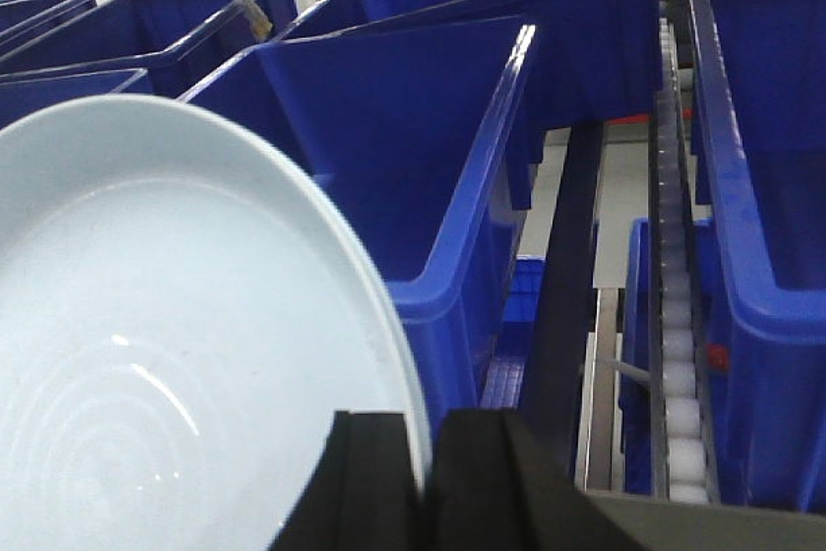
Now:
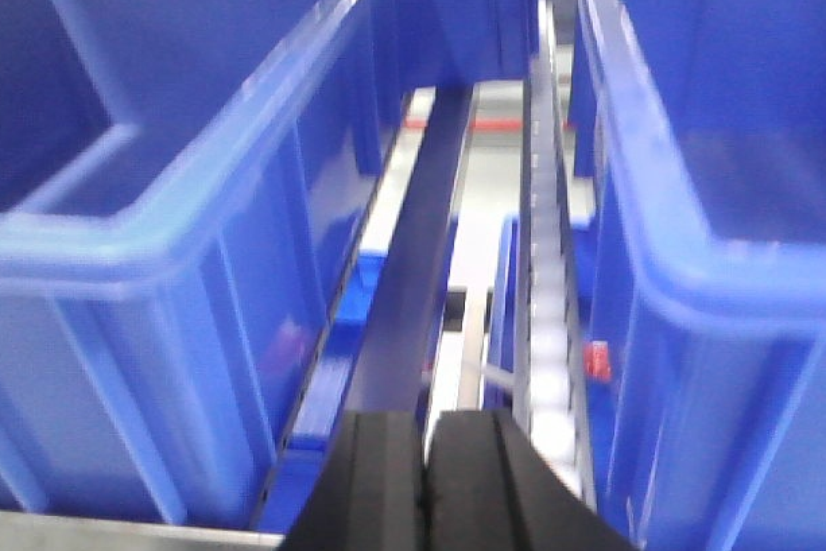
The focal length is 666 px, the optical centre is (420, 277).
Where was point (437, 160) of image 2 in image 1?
[578, 195]
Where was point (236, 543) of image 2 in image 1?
hidden
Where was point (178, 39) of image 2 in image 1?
[364, 106]
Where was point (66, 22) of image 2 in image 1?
[280, 98]
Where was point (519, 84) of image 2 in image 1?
[646, 116]
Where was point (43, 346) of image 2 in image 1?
hidden
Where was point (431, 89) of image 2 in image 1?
[568, 127]
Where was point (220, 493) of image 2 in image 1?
hidden
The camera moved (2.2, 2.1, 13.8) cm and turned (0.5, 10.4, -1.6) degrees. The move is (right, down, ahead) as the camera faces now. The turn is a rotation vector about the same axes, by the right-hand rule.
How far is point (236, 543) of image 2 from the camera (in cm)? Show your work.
Same point in image 1: hidden, so can't triangulate
Estimated depth: about 27.5 cm
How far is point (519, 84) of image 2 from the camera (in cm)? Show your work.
Same point in image 1: (646, 116)
Lens distortion: small
Without the rotation = (646, 116) rotated by (-0.5, -10.4, 1.6) degrees = (521, 133)
Disparity in y = 133 - 84 = 49 px
Pixels from centre = 133 - 277 = -144 px
Depth = (focal length * move down - pixels from centre * move ahead) / disparity = (666 * 2.1 - (-144) * 13.8) / 49 = (1398.6 - (-1987.2)) / 49 = 3385.8 / 49 = 69.1 cm
